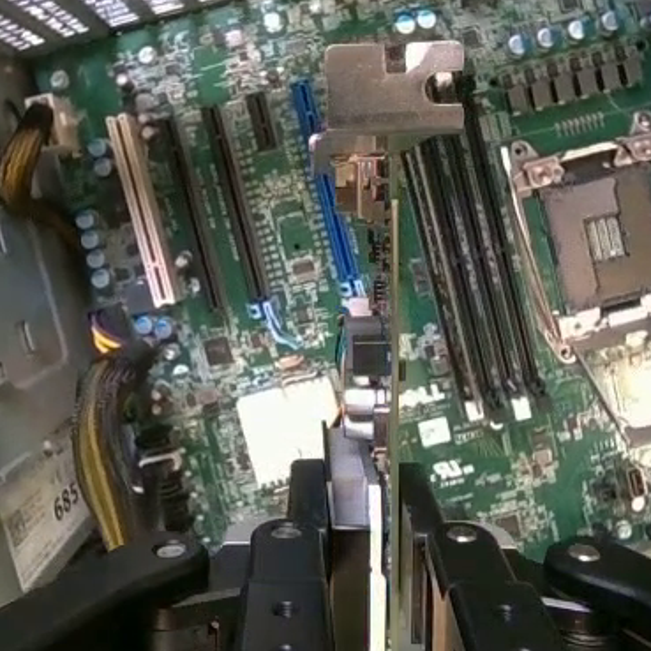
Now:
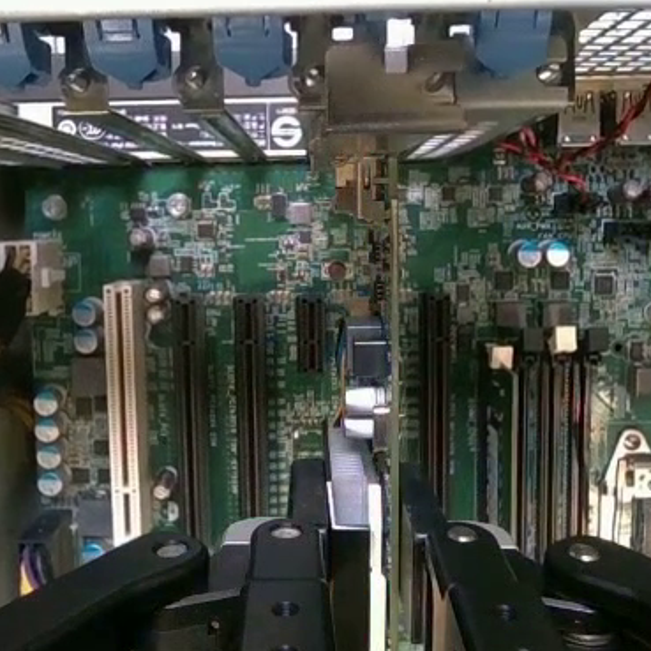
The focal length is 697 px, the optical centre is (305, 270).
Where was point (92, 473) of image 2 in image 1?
[130, 270]
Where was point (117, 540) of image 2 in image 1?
[157, 304]
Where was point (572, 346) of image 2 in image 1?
[449, 77]
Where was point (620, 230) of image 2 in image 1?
out of view
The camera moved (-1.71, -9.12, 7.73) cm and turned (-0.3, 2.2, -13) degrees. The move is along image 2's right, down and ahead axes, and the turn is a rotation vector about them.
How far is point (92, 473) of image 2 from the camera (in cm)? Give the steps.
Match in image 1: (130, 270)
Lens distortion: small
Corrected for the turn = (130, 270) rotated by (0.3, -2.2, 13) degrees = (106, 224)
Parallax in y = 224 - 473 = -249 px
Pixels from centre = 224 - 270 = -46 px
Depth = (focal length * move down - pixels from centre * move ahead) / parallax = (697 * (-9.12) - (-46) * 7.73) / (-249) = (-6356.64 - (-355.58)) / (-249) = -6001.06 / (-249) = 24.1 cm
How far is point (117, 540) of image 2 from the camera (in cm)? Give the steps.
Match in image 1: (157, 304)
Lens distortion: small
Corrected for the turn = (157, 304) rotated by (0.3, -2.2, 13) degrees = (126, 263)
Parallax in y = 263 - 540 = -277 px
Pixels from centre = 263 - 270 = -7 px
Depth = (focal length * move down - pixels from centre * move ahead) / parallax = (697 * (-9.12) - (-7) * 7.73) / (-277) = (-6356.64 - (-54.11)) / (-277) = -6302.53 / (-277) = 22.8 cm
